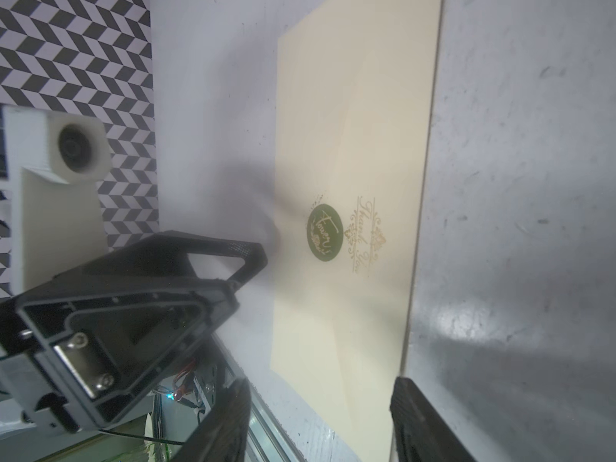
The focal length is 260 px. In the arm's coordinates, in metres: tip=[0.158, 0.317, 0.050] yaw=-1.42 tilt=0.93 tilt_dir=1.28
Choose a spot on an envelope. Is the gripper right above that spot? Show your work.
Envelope: pixel (357, 55)
Where the gripper would land: (380, 349)
Offset right in the picture ≈ -0.016 m
Offset up in the picture ≈ 0.128 m
Picture right, in the arm's axes = (cos(yaw), sin(yaw)) = (cos(-1.42), sin(-1.42)) = (0.150, -0.989)
Picture up, in the arm's axes = (-sin(yaw), cos(yaw)) = (0.989, 0.150)
Move = offset right * picture right + offset up * picture up = -0.016 * (0.150, -0.989) + 0.128 * (0.989, 0.150) = (0.124, 0.035) m
Target = tip + move = (0.158, 0.317) + (0.124, 0.035) = (0.282, 0.352) m
Length of the move = sqrt(0.124^2 + 0.035^2) = 0.129 m
Lined up (within 0.02 m)? 0.129 >= 0.02, so no
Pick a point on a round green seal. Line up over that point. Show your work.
Round green seal: pixel (323, 223)
Where the gripper would land: (380, 349)
Offset right in the picture ≈ -0.038 m
Offset up in the picture ≈ 0.054 m
Picture right, in the arm's axes = (cos(yaw), sin(yaw)) = (cos(-1.42), sin(-1.42)) = (0.150, -0.989)
Picture up, in the arm's axes = (-sin(yaw), cos(yaw)) = (0.989, 0.150)
Move = offset right * picture right + offset up * picture up = -0.038 * (0.150, -0.989) + 0.054 * (0.989, 0.150) = (0.048, 0.046) m
Target = tip + move = (0.158, 0.317) + (0.048, 0.046) = (0.206, 0.363) m
Length of the move = sqrt(0.048^2 + 0.046^2) = 0.066 m
Lined up already (within 0.02 m)? 0.066 >= 0.02, so no
